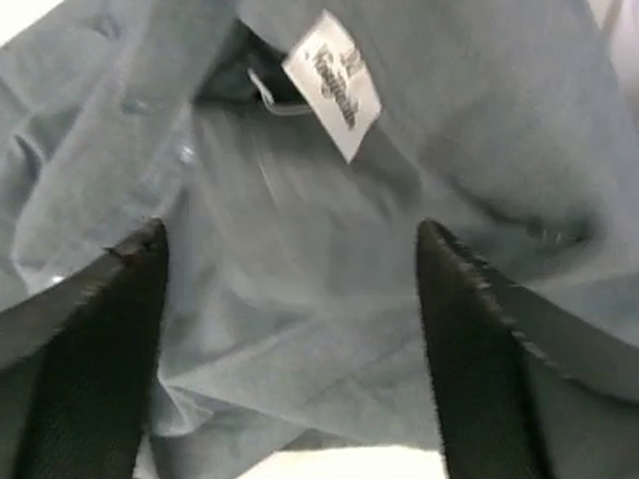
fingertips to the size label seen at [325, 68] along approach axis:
5 centimeters.
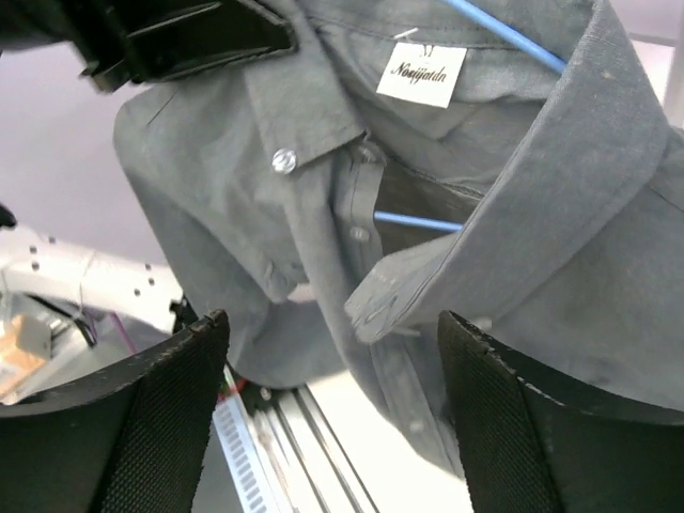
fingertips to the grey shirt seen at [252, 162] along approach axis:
12 centimeters.
